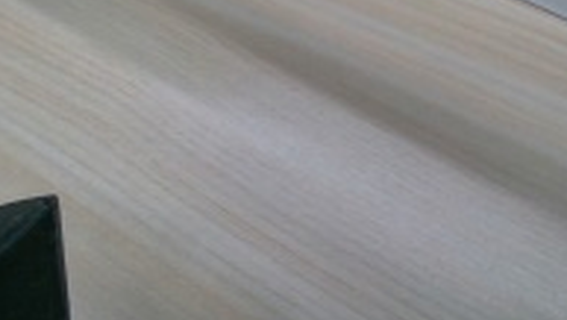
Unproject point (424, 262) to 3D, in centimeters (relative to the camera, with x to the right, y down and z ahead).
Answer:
(2.7, 2.0, 12.0)

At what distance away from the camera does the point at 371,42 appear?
145 millimetres

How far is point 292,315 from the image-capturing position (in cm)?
11.7

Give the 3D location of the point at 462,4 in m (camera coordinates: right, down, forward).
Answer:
(0.042, -0.037, 0.149)

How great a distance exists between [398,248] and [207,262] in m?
0.037

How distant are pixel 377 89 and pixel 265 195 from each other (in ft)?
0.113

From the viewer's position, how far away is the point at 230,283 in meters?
0.121

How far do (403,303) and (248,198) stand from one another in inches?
1.45

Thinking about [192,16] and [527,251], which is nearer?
[527,251]

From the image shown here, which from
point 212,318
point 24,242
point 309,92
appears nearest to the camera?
point 24,242

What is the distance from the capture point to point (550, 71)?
138mm

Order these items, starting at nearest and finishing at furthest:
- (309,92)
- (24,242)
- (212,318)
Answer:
(24,242) → (212,318) → (309,92)

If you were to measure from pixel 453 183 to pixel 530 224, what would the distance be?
0.055ft

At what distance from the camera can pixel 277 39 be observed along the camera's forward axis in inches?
5.80

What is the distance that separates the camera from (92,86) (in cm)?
14.4

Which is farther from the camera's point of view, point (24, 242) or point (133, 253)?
point (133, 253)

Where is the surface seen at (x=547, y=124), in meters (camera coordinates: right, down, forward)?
(0.056, -0.007, 0.133)

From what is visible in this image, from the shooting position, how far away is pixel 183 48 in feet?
0.485

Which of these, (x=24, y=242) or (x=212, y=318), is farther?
(x=212, y=318)

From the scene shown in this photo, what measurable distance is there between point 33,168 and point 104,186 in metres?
0.016

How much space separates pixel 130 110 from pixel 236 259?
1.67 inches

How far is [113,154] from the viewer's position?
0.136m

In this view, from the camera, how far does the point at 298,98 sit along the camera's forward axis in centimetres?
13.9
